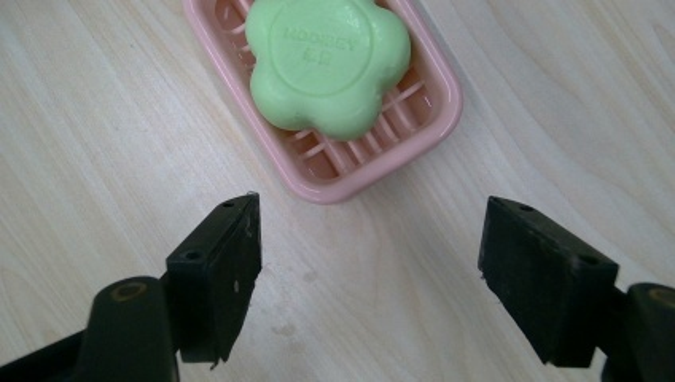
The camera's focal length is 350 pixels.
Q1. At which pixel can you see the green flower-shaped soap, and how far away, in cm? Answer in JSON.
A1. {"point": [328, 61], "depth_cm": 12.6}

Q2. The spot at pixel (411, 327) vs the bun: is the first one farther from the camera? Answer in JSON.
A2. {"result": null}

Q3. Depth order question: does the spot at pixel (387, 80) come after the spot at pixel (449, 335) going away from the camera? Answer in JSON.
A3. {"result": false}

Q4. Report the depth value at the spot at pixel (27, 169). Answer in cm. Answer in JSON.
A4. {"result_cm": 19.6}

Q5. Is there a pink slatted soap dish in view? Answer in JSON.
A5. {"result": true}

